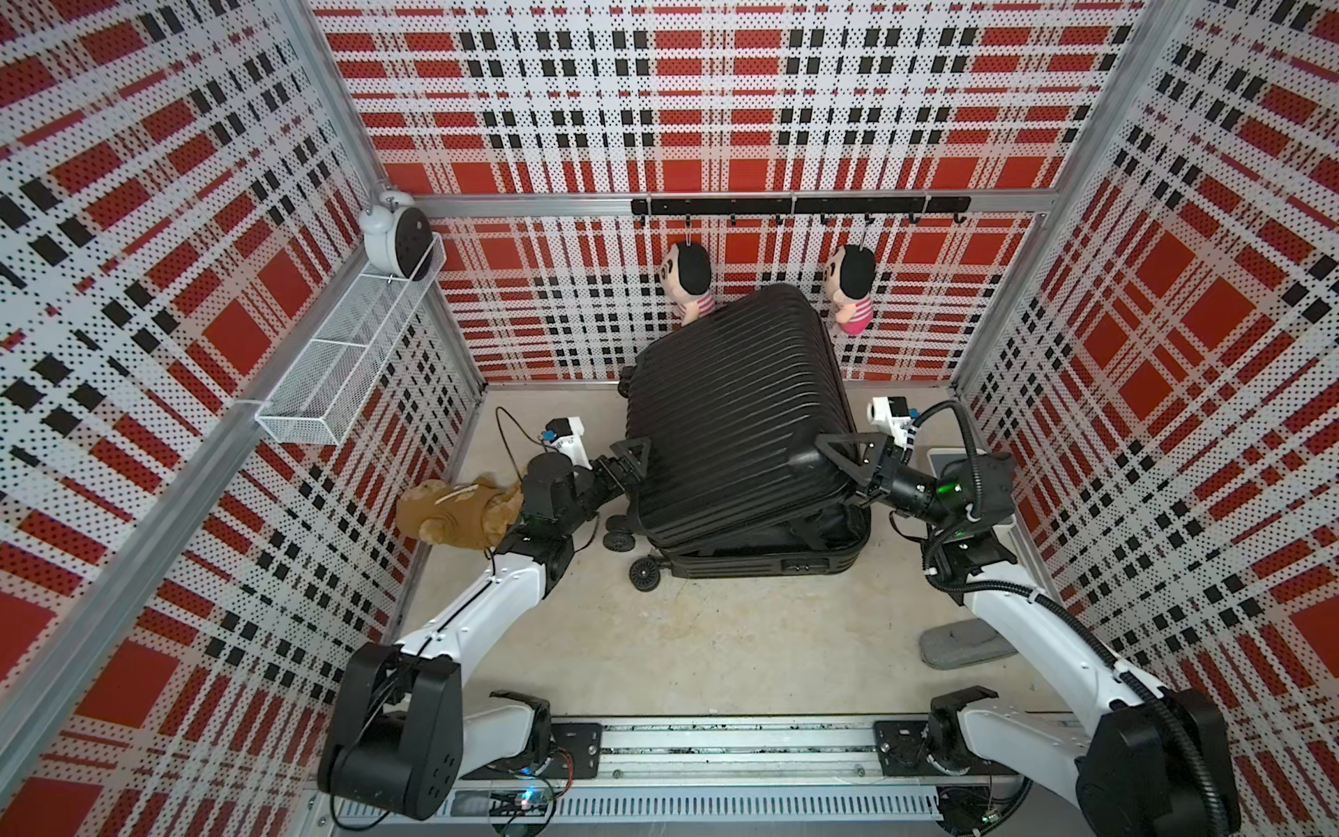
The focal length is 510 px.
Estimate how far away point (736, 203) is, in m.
0.89
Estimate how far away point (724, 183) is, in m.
0.91
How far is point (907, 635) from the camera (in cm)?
86.7
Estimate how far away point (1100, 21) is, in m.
0.73
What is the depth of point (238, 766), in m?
0.63
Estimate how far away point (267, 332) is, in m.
0.68
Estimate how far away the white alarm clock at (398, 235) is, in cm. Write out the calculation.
Edge pixels: (388, 192), (407, 278)
Actual size ≈ 13.2 cm
Size in the image = √((407 − 388)² + (278 − 192)²) = 88 px
Depth = focal length × actual size / size in the image = 510 × 13.2 / 88 = 76.5 cm
